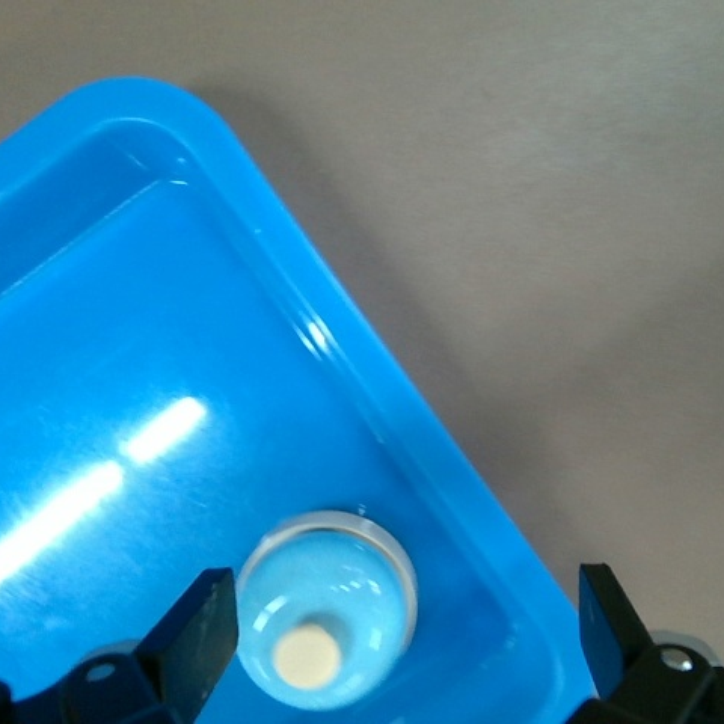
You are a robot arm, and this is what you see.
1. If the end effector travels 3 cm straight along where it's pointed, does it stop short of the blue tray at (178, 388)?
Yes
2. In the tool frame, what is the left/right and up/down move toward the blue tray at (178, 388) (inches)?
Left by 3.4 in and up by 1.8 in
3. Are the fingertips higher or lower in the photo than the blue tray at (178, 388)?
Lower
